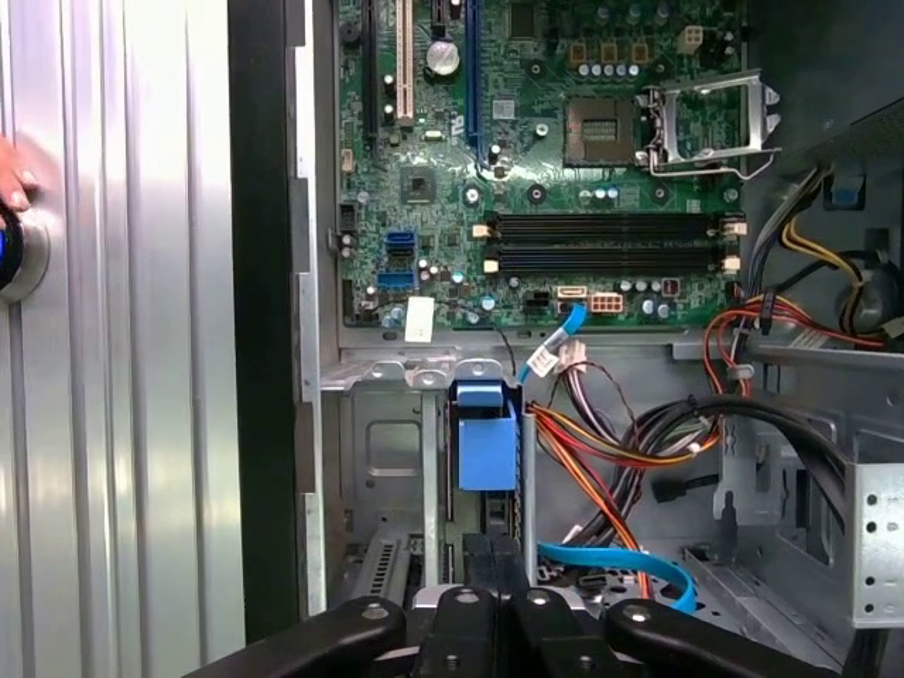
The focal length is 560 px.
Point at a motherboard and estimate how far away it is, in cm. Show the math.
Position in the image: (503, 126)
Opposite edges: (339, 164), (732, 164)
Span in the image = 732 - 339 = 393 px
True span ≈ 23.1 cm
Depth = focal length * true span / span in the image = 560 * 23.1 / 393 = 32.9 cm
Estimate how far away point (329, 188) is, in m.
0.324
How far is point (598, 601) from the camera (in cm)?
28.9
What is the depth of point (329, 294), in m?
0.321
